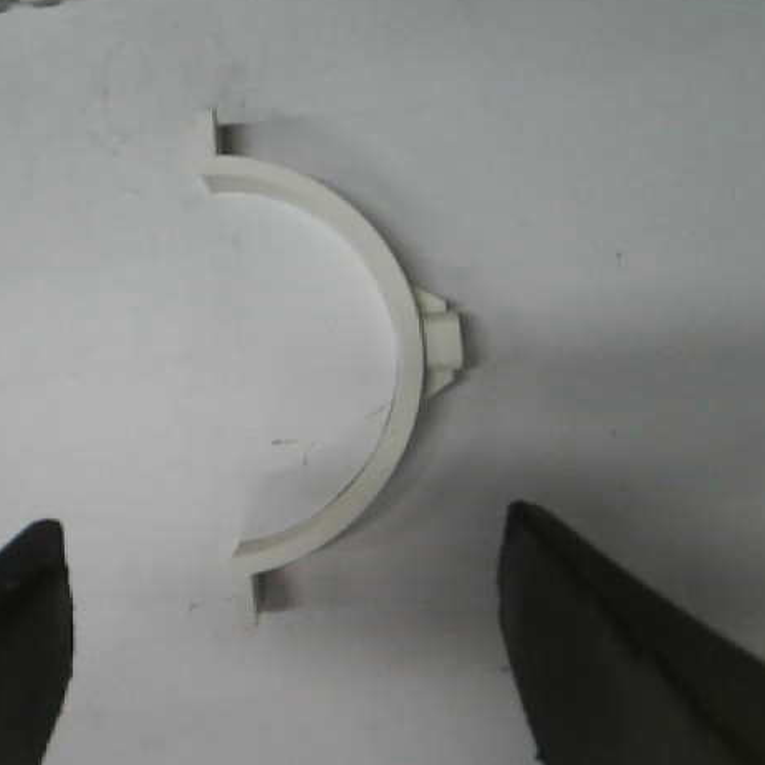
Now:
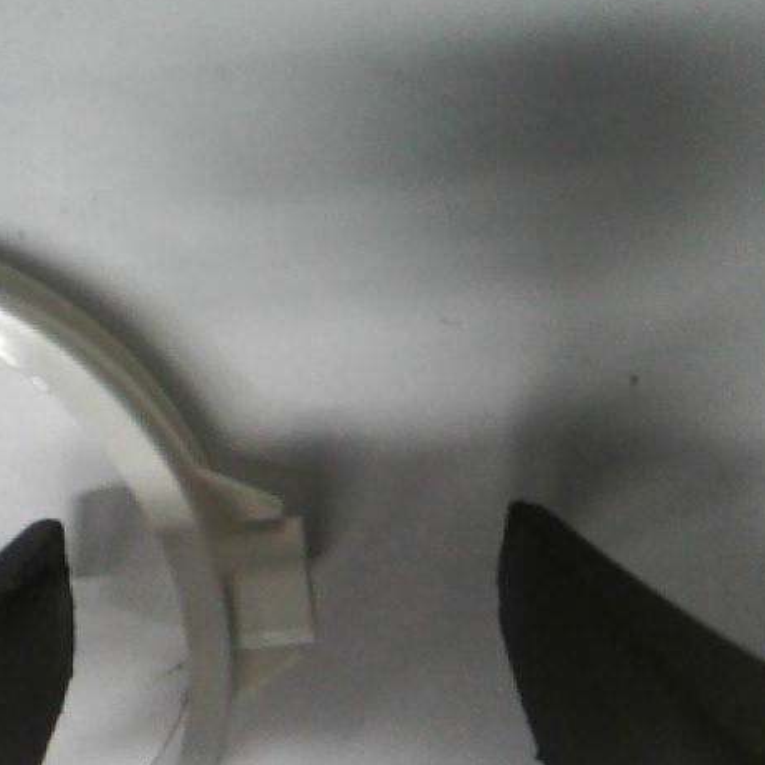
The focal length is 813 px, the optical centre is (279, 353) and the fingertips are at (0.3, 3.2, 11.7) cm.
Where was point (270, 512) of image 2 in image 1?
[440, 308]
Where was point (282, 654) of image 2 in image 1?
[445, 373]
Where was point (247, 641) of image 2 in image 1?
[430, 358]
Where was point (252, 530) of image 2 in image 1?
[432, 313]
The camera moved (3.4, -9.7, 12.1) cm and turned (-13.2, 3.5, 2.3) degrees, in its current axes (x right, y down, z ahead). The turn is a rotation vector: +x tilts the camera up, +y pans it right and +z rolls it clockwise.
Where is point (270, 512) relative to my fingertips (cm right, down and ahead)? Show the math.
Match in image 1: (440, 308)
Lens distortion: small
Without the rotation = (440, 308) rotated by (13.2, -3.5, -2.3) degrees = (388, 110)
Disparity in y = 110 - 512 = -402 px
Pixels from centre = 110 - 353 = -243 px
Depth = (focal length * move down - pixels from centre * move ahead) / disparity = (813 * (-9.7) - (-243) * 12.1) / (-402) = (-7886.1 - (-2940.3)) / (-402) = -4945.8 / (-402) = 12.3 cm
Right of the camera = (x - centre x) * depth / focal length = (270 - 279) * 12.3 / 813 = -0.1 cm
Down from the camera = (y - centre y) * depth / focal length = (512 - 353) * 12.3 / 813 = 2.4 cm
From the fingertips = (right, down, depth) - fingertips = (-0.1, 2.4, 12.3) - (0.3, 3.2, 11.7) = (-0.4, -0.8, 0.6) cm
Is that point where the fingertips would close? maybe
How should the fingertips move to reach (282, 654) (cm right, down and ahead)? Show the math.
Match in image 1: (445, 373)
Lens distortion: small
Without the rotation = (445, 373) rotated by (13.2, -3.5, -2.3) degrees = (394, 178)
Disparity in y = 178 - 654 = -476 px
Pixels from centre = 178 - 353 = -175 px
Depth = (focal length * move down - pixels from centre * move ahead) / disparity = (813 * (-9.7) - (-175) * 12.1) / (-476) = (-7886.1 - (-2117.5)) / (-476) = -5768.6 / (-476) = 12.1 cm
Right of the camera = (x - centre x) * depth / focal length = (282 - 279) * 12.1 / 813 = 0.0 cm
Down from the camera = (y - centre y) * depth / focal length = (654 - 353) * 12.1 / 813 = 4.5 cm
From the fingertips = (right, down, depth) - fingertips = (0.0, 4.5, 12.1) - (0.3, 3.2, 11.7) = (-0.3, 1.3, 0.4) cm
Is that point where the fingertips would close? maybe
